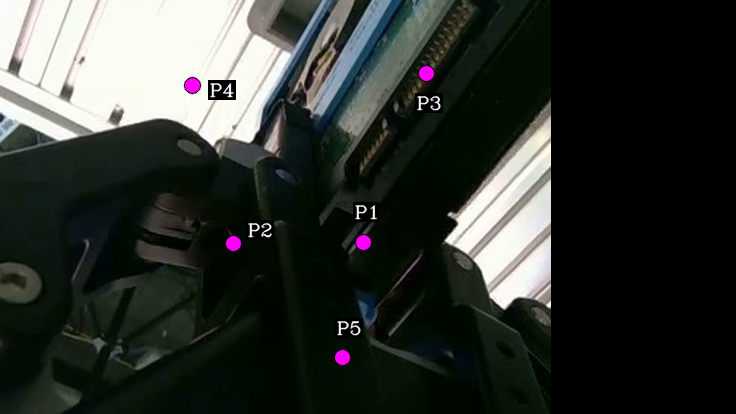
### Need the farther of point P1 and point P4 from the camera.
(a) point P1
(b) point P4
b

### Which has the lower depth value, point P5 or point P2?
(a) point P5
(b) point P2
a

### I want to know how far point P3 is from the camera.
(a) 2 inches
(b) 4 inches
b

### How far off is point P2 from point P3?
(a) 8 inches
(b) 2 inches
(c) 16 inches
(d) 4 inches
b

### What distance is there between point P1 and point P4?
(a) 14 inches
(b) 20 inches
a

